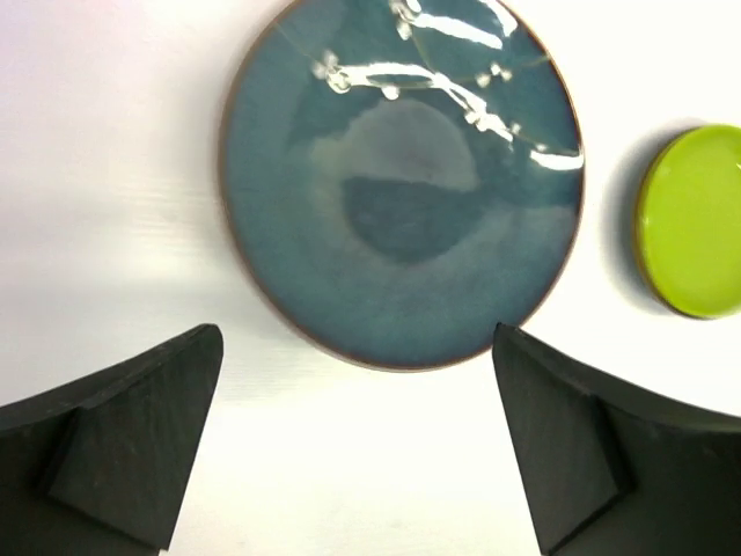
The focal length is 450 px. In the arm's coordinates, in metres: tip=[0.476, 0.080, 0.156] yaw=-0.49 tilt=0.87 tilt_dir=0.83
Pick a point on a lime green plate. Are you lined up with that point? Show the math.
Lime green plate: at (688, 214)
Going straight down, the gripper lands at: (309, 303)
Error right in the image ≈ 0.305 m
Error up in the image ≈ 0.059 m
Image right, in the arm's axes = (cos(yaw), sin(yaw)) = (cos(-0.49), sin(-0.49)) = (0.882, -0.471)
Image up, in the arm's axes = (-sin(yaw), cos(yaw)) = (0.471, 0.882)
Move = error right * image right + error up * image up = 0.305 * (0.882, -0.471) + 0.059 * (0.471, 0.882) = (0.297, -0.092) m
Target = tip + move = (0.476, 0.080) + (0.297, -0.092) = (0.773, -0.012) m
Length of the move = sqrt(0.297^2 + (-0.092)^2) = 0.311 m
Lined up (within 0.02 m)? 0.311 >= 0.02, so no
